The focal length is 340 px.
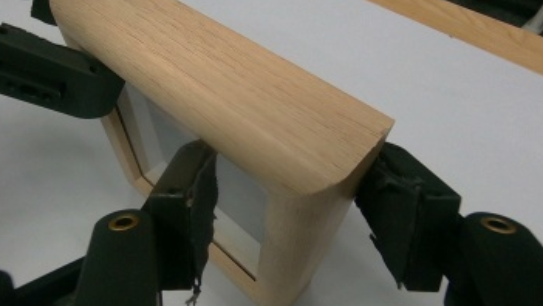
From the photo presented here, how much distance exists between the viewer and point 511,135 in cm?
24.1

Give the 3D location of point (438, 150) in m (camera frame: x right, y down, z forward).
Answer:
(0.112, -0.002, 0.231)

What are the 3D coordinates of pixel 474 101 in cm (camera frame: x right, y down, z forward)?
(15.3, -3.9, 26.0)

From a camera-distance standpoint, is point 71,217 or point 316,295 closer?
point 316,295

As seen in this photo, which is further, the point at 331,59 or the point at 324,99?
the point at 331,59

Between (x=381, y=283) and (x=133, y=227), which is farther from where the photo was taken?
(x=381, y=283)

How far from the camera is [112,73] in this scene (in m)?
0.109

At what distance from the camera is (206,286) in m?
0.173

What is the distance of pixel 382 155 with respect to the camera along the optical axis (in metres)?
0.086

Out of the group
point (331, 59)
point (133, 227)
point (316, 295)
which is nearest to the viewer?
point (133, 227)

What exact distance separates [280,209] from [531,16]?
6.030ft

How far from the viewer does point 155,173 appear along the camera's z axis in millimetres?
170

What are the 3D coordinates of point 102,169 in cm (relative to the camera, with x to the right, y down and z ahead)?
(-11.0, 1.1, 21.4)

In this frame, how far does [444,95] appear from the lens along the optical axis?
26.4 cm

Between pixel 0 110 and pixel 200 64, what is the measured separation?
245mm

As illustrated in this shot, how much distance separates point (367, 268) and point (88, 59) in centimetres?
16.2

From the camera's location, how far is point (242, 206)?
0.102 m

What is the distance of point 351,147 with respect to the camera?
0.071 m

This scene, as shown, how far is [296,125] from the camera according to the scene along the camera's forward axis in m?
0.073

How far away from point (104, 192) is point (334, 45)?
0.221m

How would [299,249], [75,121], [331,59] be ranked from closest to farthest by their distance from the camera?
[299,249]
[75,121]
[331,59]

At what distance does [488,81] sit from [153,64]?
280 mm

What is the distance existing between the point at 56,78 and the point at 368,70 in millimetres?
234
